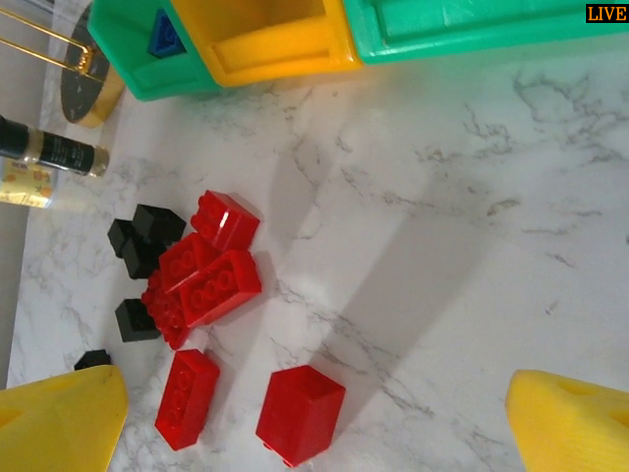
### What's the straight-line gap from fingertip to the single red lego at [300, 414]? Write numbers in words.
twelve centimetres

